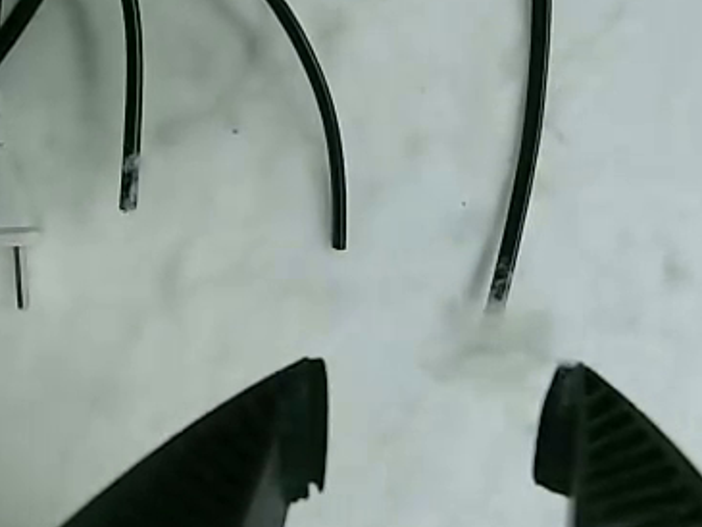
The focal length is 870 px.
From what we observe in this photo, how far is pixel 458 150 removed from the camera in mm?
233

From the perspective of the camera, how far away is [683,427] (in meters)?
0.244

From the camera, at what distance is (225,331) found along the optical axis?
22.6 centimetres

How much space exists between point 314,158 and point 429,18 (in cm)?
4.8

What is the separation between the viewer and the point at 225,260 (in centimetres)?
22.6

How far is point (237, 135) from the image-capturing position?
0.225 meters

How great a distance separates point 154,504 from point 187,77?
0.144 m

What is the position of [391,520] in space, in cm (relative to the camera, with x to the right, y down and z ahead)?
(1.1, 6.9, 23.3)

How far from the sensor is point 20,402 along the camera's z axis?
8.64 inches

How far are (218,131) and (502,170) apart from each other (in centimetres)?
7.6

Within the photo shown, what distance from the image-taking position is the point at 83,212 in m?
0.220

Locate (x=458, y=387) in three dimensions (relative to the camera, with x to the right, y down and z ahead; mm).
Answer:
(29, 33, 235)

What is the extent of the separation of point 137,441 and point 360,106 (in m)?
0.104

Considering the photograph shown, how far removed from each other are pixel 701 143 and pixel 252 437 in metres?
0.177

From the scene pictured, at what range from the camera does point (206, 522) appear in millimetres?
99

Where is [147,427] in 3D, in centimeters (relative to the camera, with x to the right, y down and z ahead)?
(-5.2, 4.2, 22.4)

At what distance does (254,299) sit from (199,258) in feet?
0.058

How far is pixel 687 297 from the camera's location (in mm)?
243
